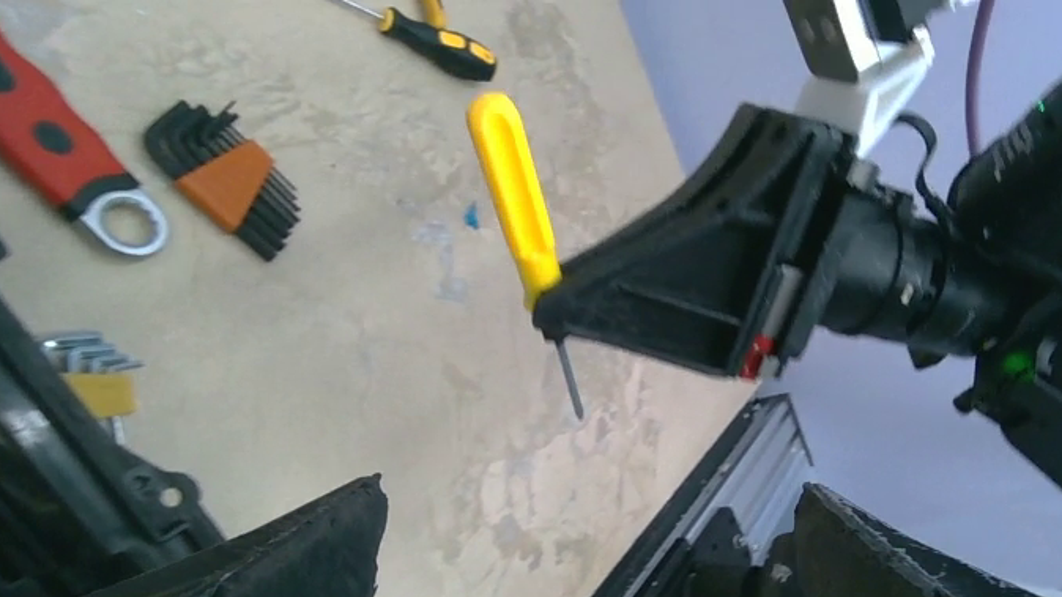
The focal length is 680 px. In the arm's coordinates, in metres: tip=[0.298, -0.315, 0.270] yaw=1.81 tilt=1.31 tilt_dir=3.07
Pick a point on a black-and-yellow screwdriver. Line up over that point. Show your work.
Black-and-yellow screwdriver: pixel (460, 55)
Going straight down, the gripper lands at: (174, 552)
Error right in the image ~ 0.098 m
Error up in the image ~ 0.334 m
Image right, in the arm's axes = (cos(yaw), sin(yaw)) = (cos(1.81), sin(1.81)) = (-0.237, 0.972)
Image up, in the arm's axes = (-sin(yaw), cos(yaw)) = (-0.972, -0.237)
Move = error right * image right + error up * image up = 0.098 * (-0.237, 0.972) + 0.334 * (-0.972, -0.237) = (-0.348, 0.016) m
New position = tip + move = (0.298, -0.315) + (-0.348, 0.016) = (-0.050, -0.299) m
Distance to move = sqrt((-0.348)**2 + 0.016**2) = 0.348 m
Lined up already (within 0.02 m)? 0.348 >= 0.02, so no
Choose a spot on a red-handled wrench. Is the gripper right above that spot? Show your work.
Red-handled wrench: pixel (5, 101)
Going straight down, the gripper lands at: (174, 552)
Error right in the image ~ -0.100 m
Error up in the image ~ 0.168 m
Image right, in the arm's axes = (cos(yaw), sin(yaw)) = (cos(1.81), sin(1.81)) = (-0.237, 0.972)
Image up, in the arm's axes = (-sin(yaw), cos(yaw)) = (-0.972, -0.237)
Move = error right * image right + error up * image up = -0.100 * (-0.237, 0.972) + 0.168 * (-0.972, -0.237) = (-0.140, -0.137) m
New position = tip + move = (0.298, -0.315) + (-0.140, -0.137) = (0.158, -0.452) m
Distance to move = sqrt((-0.140)**2 + (-0.137)**2) = 0.196 m
Lined up (within 0.02 m)? 0.196 >= 0.02, so no
